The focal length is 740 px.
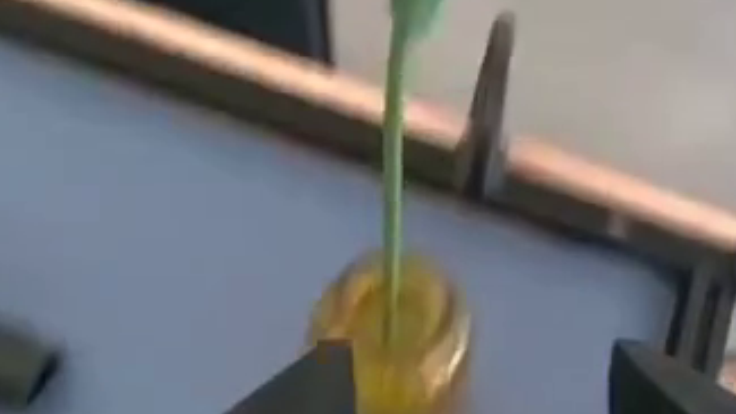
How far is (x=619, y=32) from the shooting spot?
146.7cm

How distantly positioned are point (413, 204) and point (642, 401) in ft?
0.86

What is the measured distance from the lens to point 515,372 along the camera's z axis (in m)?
0.31

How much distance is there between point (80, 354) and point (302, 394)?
26.5 centimetres

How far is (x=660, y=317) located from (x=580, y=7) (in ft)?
4.25

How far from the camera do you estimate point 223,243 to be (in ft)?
1.12

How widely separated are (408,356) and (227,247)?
0.14m

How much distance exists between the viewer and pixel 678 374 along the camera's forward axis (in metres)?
0.09

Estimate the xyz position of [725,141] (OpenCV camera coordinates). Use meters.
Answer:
(0.681, -0.125, 1.354)

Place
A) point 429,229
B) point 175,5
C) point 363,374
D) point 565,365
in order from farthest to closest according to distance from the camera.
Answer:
1. point 175,5
2. point 429,229
3. point 565,365
4. point 363,374

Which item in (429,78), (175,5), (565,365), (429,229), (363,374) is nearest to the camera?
(363,374)

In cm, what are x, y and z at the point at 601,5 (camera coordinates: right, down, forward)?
(48.2, -41.4, 150.1)

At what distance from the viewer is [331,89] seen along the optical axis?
37.0 centimetres

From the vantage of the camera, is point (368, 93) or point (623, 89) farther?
point (623, 89)

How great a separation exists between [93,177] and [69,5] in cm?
9.4

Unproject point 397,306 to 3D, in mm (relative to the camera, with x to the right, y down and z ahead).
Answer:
(10, 31, 227)

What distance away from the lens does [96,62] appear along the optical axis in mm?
384

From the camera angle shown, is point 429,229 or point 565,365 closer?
point 565,365

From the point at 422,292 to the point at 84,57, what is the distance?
245 millimetres

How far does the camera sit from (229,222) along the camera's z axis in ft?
1.14

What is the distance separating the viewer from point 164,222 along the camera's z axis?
34.7cm

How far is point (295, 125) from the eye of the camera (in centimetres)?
36.2

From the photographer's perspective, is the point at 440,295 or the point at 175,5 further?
the point at 175,5
